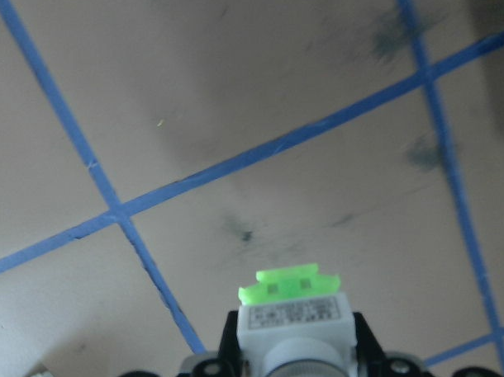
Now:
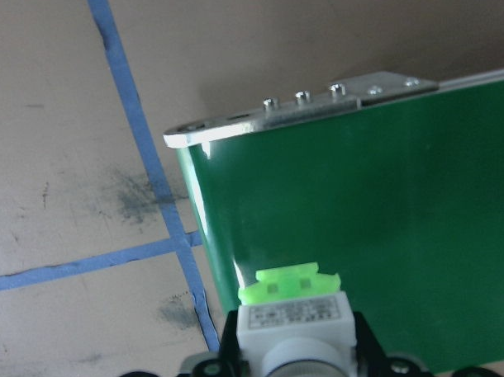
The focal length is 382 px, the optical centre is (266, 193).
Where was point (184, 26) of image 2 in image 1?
out of view
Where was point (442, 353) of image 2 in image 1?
out of view
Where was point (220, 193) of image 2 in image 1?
out of view
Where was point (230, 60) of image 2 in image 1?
out of view
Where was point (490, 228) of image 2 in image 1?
out of view
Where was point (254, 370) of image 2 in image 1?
moved
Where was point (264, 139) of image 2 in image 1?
out of view
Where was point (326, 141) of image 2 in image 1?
out of view
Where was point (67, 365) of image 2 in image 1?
[322, 232]
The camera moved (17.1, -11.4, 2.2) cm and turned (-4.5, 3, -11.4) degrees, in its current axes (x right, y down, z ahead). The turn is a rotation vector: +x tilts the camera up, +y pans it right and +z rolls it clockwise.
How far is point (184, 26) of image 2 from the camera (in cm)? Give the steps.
In image 1: out of view, so can't triangulate
Estimated depth ≈ 20.6 cm
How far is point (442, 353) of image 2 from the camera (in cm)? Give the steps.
In image 1: out of view, so can't triangulate
Estimated depth ≈ 20.2 cm
